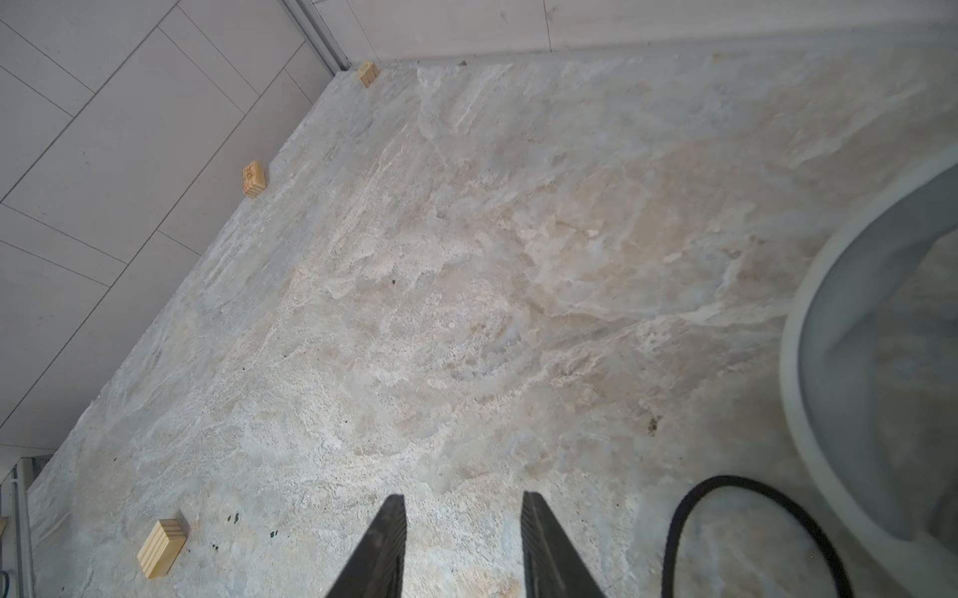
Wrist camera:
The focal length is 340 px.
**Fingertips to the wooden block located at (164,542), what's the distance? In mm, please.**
336 mm.

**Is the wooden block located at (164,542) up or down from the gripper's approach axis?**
Down.

